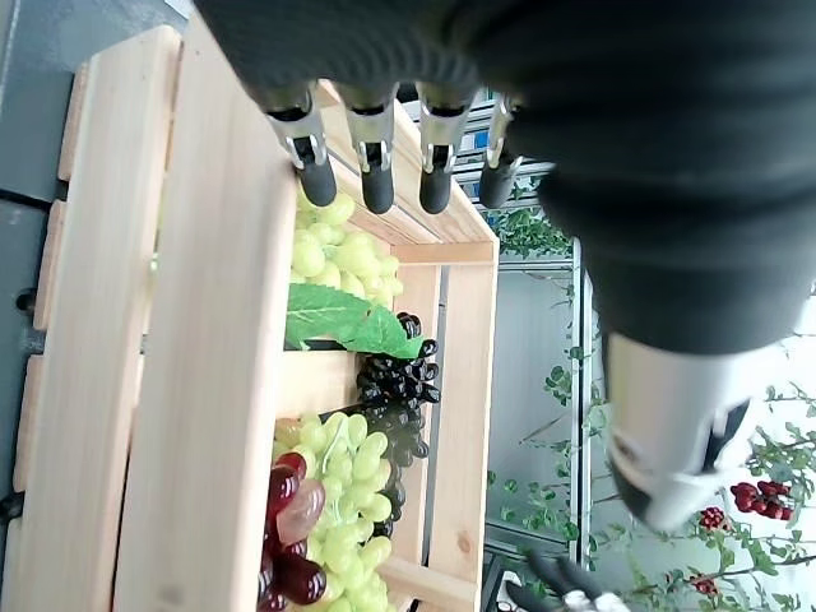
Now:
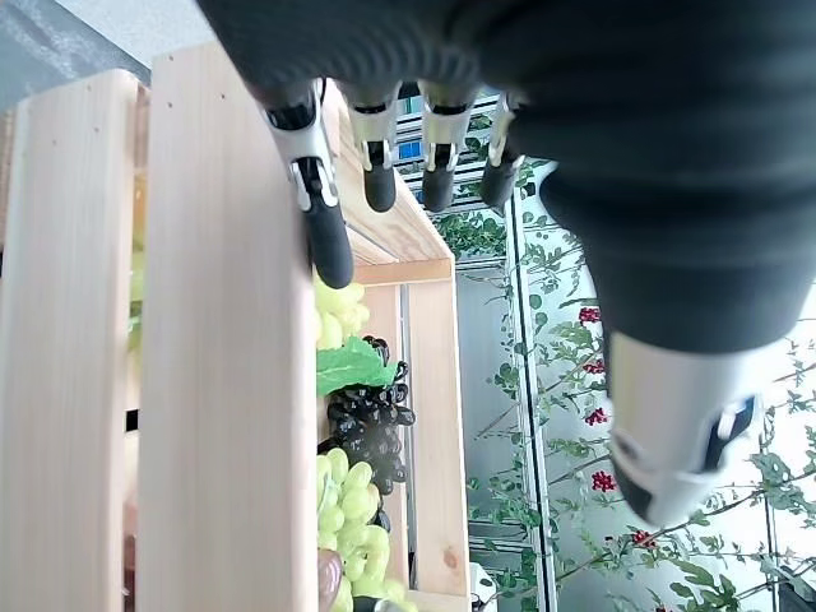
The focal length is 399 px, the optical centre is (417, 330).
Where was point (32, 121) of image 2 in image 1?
[99, 72]
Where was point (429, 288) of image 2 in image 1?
[469, 271]
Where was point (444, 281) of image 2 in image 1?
[485, 264]
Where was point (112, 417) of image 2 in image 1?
[130, 330]
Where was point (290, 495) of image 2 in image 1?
[248, 398]
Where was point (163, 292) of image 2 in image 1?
[175, 216]
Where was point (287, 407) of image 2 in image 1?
[255, 319]
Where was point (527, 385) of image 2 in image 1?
[579, 392]
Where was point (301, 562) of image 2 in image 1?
[251, 460]
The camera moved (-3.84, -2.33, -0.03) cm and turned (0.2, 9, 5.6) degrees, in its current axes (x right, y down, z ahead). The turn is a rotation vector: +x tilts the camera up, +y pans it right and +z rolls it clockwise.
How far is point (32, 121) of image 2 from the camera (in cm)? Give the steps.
In image 1: (99, 72)
Lens distortion: small
Without the rotation = (99, 72) rotated by (-0.2, -9, -5.6) degrees = (-48, 73)
Disparity in x = -48 − 32 = -80 px
Pixels from centre = -48 − 417 = -465 px
Depth = (focal length × move right − pixels from centre × move ahead) ÷ disparity = (399 × (-3.84) − (-465) × (-0.03)) ÷ (-80) = (-1532.16 − 13.95) ÷ (-80) = -1546.11 ÷ (-80) = 19.3 cm
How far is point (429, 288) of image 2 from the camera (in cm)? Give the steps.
In image 1: (469, 271)
Lens distortion: small
Without the rotation = (469, 271) rotated by (-0.2, -9, -5.6) degrees = (400, 271)
Disparity in x = 400 − 429 = -29 px
Pixels from centre = 400 − 417 = -17 px
Depth = (focal length × move right − pixels from centre × move ahead) ÷ disparity = (399 × (-3.84) − (-17) × (-0.03)) ÷ (-29) = (-1532.16 − 0.51) ÷ (-29) = -1532.67 ÷ (-29) = 52.9 cm
